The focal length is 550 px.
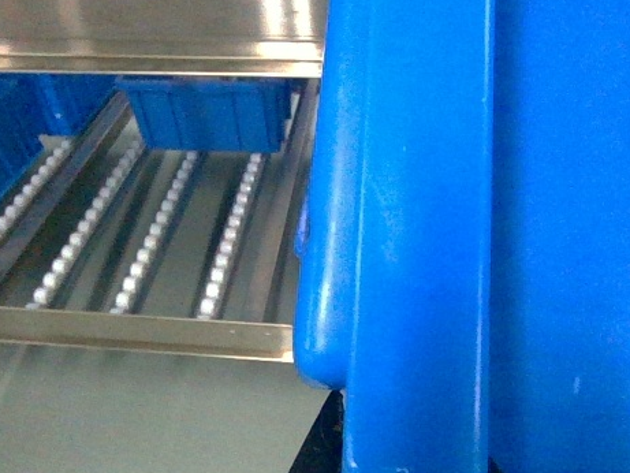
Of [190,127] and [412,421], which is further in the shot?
[190,127]

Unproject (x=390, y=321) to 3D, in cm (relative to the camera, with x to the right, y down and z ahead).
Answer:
(0.9, 1.0, 6.4)

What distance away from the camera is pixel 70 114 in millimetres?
1265

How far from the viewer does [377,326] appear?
0.209 ft

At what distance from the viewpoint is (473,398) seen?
0.062 m

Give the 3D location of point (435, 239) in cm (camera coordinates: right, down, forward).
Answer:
(1.4, 0.0, 6.5)

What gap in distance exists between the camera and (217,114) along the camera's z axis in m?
1.144

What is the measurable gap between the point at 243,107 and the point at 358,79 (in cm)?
107.5

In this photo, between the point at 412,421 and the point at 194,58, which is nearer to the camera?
the point at 412,421

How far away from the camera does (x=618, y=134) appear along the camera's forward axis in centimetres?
22.8

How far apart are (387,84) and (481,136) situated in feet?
0.043

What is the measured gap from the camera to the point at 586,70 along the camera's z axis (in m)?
0.237

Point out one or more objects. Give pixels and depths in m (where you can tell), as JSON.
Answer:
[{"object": "box", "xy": [413, 280], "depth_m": 0.064}, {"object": "steel rail", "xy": [103, 8]}, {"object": "shelf", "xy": [152, 231]}]

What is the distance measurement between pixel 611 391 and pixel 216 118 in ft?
3.424

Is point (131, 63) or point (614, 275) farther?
point (131, 63)

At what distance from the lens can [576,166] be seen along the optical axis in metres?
0.223

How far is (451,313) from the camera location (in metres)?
0.063
